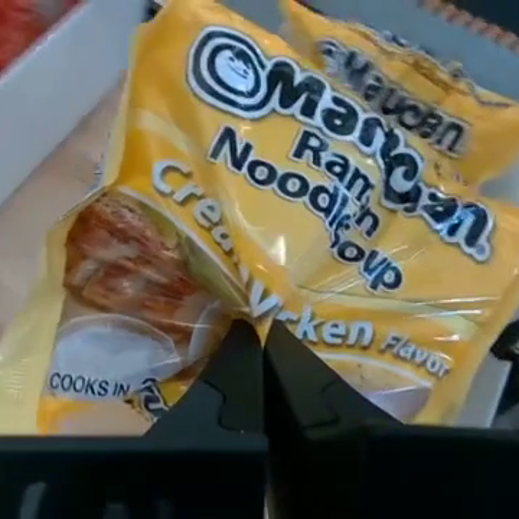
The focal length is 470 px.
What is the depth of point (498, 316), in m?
0.132
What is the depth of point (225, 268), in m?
0.108
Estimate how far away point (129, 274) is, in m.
0.112
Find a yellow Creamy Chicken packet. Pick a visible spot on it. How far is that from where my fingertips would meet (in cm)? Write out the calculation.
Where the fingertips would meet: pixel (248, 342), depth ≈ 10.9 cm
Yellow Creamy Chicken packet: pixel (273, 211), depth ≈ 11.2 cm
Ahead = object depth - fingertip depth = 11.2 - 10.9 = 0.3 cm
Right of the fingertips ≈ 0.6 cm
Down from the fingertips ≈ -3.1 cm
Total distance = √(ahead² + right² + down²) = √(0.3² + 0.6² + (-3.1)²) = 3.2 cm
